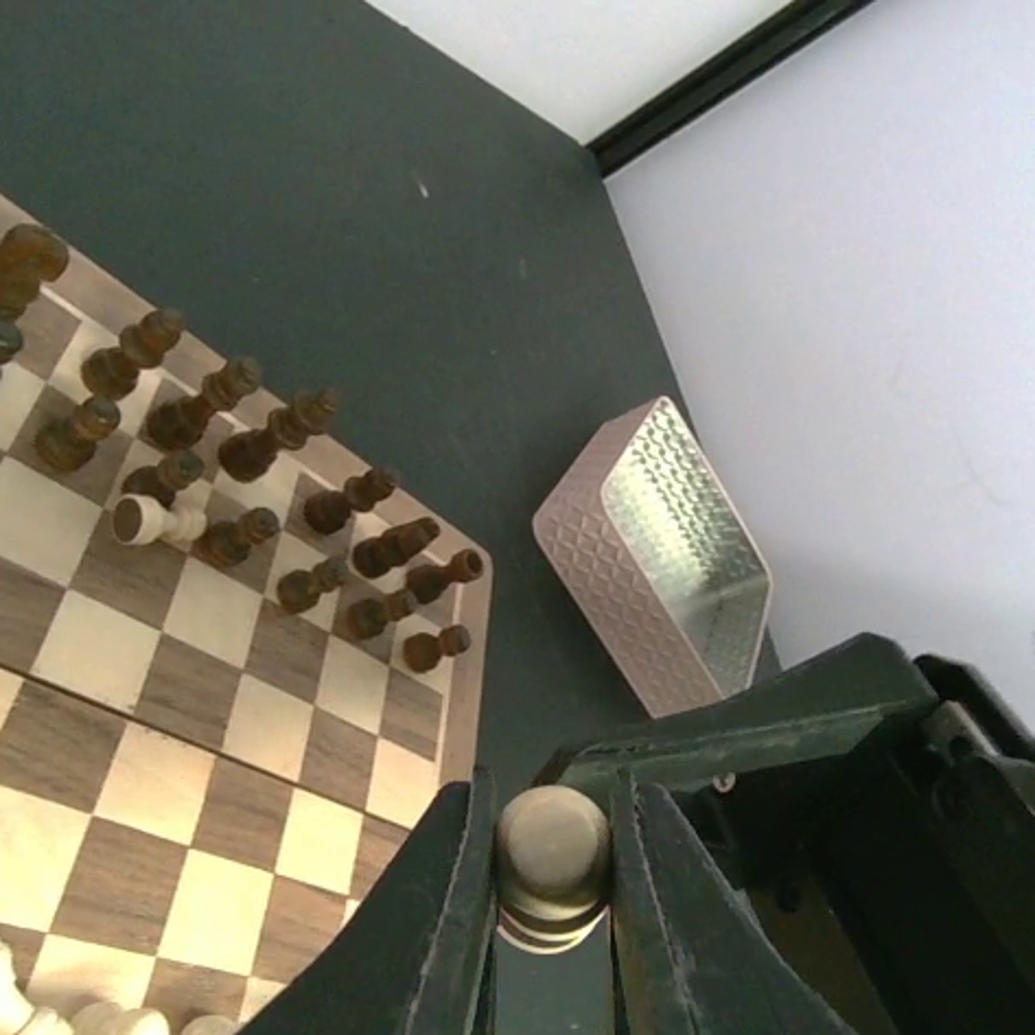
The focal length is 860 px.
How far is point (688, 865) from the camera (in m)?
0.070
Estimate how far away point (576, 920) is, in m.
0.087
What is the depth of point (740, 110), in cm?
80.9
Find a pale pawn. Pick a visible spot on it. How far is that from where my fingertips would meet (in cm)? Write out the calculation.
Where the fingertips would meet: at (556, 827), depth ≈ 9.6 cm
Pale pawn: at (141, 519), depth ≈ 25.7 cm
Forward = object depth - fingertip depth = 25.7 - 9.6 = 16.1 cm
Right of the fingertips ≈ -12.4 cm
Down from the fingertips ≈ -3.7 cm
Total distance = sqrt(forward^2 + right^2 + down^2) = sqrt(16.1^2 + (-12.4)^2 + (-3.7)^2) = 20.7 cm
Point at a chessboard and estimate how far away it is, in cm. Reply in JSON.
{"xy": [149, 771], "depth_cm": 24.8}
